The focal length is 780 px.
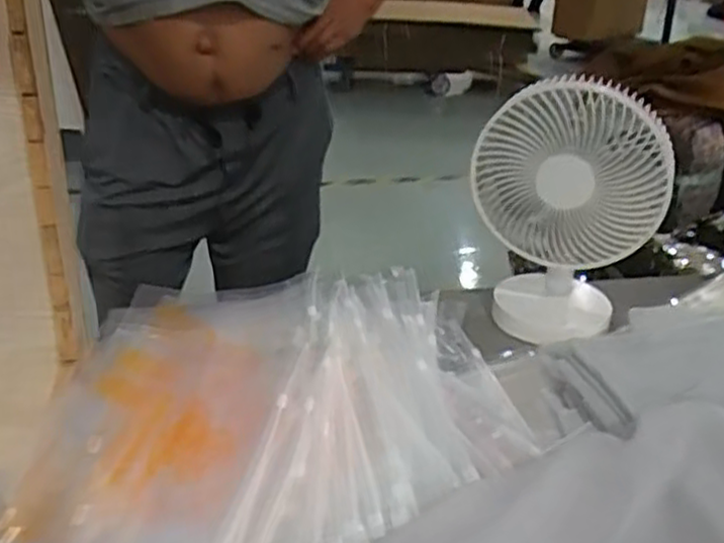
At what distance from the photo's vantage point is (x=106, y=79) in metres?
1.03

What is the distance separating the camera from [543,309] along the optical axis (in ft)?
2.76

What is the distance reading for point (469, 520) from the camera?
1.663ft

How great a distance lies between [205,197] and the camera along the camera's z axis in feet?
3.79

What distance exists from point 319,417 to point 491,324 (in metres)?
0.24

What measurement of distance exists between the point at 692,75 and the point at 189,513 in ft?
3.04

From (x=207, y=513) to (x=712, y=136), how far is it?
0.83 meters

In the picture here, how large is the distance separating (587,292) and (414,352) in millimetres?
265

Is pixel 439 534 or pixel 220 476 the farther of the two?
pixel 220 476

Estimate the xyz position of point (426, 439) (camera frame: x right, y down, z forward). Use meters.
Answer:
(0.050, 0.130, 0.603)

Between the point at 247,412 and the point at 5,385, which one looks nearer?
the point at 247,412

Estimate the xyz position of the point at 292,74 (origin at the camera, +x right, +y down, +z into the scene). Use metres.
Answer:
(-0.099, -0.283, 1.107)

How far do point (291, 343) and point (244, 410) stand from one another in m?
0.10

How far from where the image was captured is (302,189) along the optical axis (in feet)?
3.89

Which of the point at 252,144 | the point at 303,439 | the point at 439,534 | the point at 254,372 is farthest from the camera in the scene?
the point at 252,144

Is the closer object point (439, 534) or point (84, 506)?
point (439, 534)

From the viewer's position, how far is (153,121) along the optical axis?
107.7 centimetres

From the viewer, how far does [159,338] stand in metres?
0.77

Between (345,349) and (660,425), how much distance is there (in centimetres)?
27.8

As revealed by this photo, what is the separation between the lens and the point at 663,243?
3.476 ft

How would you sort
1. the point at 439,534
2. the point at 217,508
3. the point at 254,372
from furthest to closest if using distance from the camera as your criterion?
the point at 254,372 > the point at 217,508 > the point at 439,534

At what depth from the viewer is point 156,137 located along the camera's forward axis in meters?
1.09

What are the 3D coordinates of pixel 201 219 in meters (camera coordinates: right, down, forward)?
(-0.242, -0.078, 1.168)
